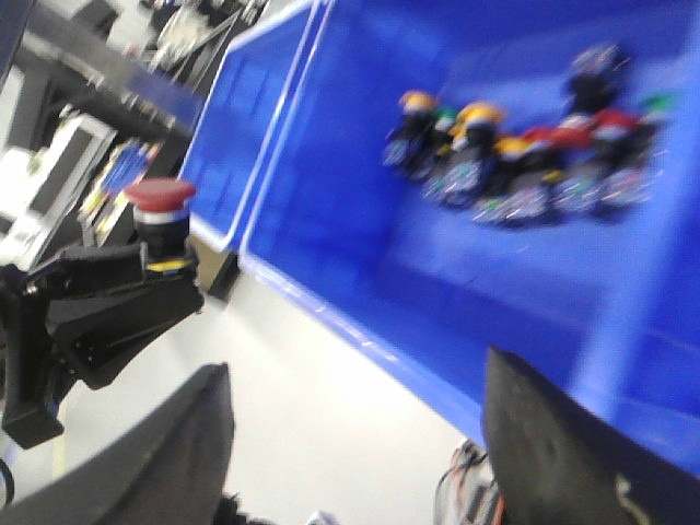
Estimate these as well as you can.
left/right shift for the blue plastic box seen at (594, 300):
Right 0.168 m.
